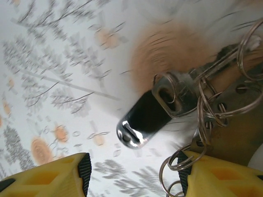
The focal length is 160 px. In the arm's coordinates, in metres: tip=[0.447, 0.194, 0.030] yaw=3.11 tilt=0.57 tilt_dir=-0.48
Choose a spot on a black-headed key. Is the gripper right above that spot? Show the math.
Black-headed key: at (142, 119)
Where the gripper would land: (146, 147)
Gap right in the picture ~ -0.003 m
Gap up in the picture ~ 0.020 m
Picture right, in the arm's axes = (cos(yaw), sin(yaw)) = (cos(3.11), sin(3.11)) = (-1.000, 0.032)
Picture up, in the arm's axes = (-sin(yaw), cos(yaw)) = (-0.032, -1.000)
Move = gap right * picture right + gap up * picture up = -0.003 * (-1.000, 0.032) + 0.020 * (-0.032, -1.000) = (0.002, -0.020) m
Goal = tip + move = (0.447, 0.194) + (0.002, -0.020) = (0.449, 0.174) m
Length of the move = sqrt(0.002**2 + (-0.020)**2) = 0.02010 m
Lined up (within 0.02 m)? 0.02010 >= 0.02, so no
